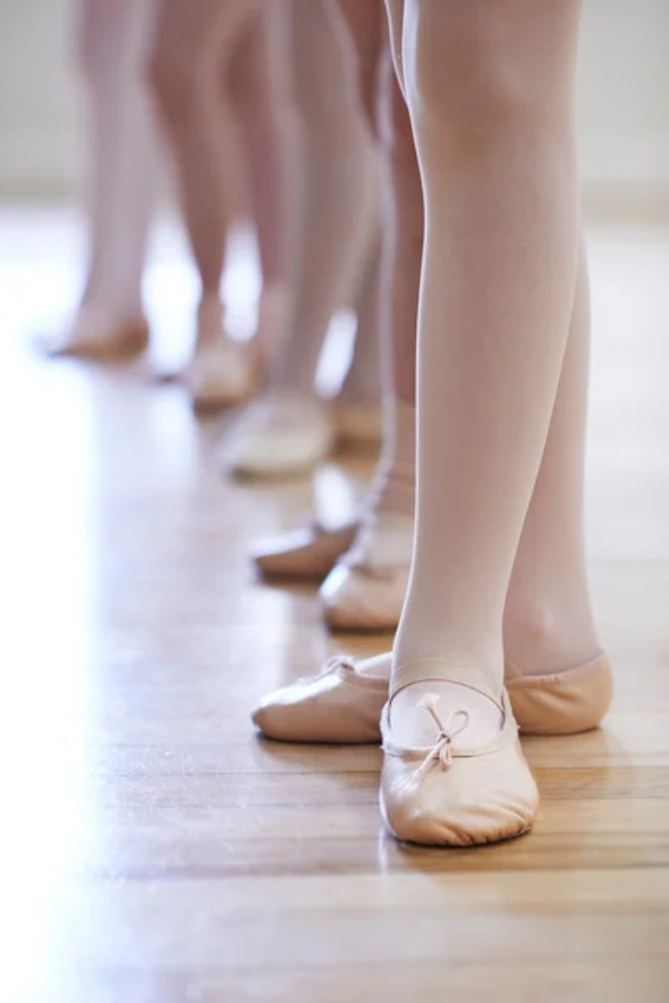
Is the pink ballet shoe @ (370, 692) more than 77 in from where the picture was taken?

no

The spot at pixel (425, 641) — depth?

Estimated at 123.5 cm.

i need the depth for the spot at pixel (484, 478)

Looks like 120.4 cm.

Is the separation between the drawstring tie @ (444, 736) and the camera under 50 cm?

no

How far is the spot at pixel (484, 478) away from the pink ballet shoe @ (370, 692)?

I'd say 16.8 cm.

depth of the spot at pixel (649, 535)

It's 175.5 cm away.

